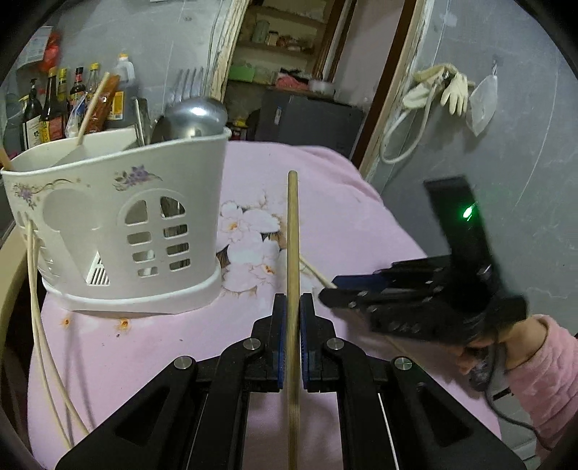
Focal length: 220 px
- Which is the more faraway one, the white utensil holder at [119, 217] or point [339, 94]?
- point [339, 94]
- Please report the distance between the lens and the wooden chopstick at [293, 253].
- ~137 millimeters
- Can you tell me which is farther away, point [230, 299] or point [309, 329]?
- point [230, 299]
